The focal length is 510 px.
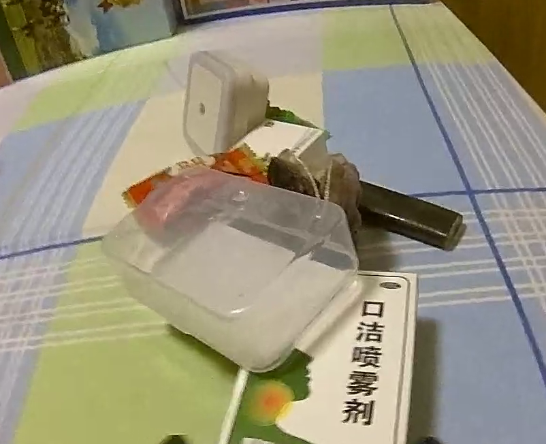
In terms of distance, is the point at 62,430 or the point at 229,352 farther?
the point at 62,430

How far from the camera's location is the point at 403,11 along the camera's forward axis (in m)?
0.520

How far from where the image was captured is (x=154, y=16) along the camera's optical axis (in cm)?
53.2

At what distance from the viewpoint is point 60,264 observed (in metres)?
0.276

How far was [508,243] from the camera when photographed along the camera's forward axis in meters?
0.235

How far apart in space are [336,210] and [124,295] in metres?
0.125

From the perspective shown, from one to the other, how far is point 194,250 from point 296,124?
119 millimetres

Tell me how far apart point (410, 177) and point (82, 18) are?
432 millimetres

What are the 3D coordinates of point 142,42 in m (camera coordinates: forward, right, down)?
(0.551, -0.149, -0.212)

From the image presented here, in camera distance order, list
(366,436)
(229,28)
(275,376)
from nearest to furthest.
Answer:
(366,436) → (275,376) → (229,28)

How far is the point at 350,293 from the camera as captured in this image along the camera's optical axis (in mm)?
182

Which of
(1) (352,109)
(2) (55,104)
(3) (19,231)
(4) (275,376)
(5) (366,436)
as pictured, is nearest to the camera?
(5) (366,436)

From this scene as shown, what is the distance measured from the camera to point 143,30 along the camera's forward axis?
0.542 metres

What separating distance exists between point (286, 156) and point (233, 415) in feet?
0.376

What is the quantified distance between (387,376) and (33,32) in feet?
1.841

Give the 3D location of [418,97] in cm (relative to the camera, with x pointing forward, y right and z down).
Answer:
(35.9, 10.5, -9.5)

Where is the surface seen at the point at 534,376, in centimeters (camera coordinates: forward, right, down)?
(17.6, 10.4, 5.8)

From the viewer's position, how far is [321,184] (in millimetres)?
206

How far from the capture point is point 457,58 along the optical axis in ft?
1.348

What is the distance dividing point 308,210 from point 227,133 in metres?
0.120

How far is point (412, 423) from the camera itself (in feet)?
0.560

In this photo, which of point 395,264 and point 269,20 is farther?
point 269,20

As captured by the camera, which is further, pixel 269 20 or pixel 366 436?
pixel 269 20
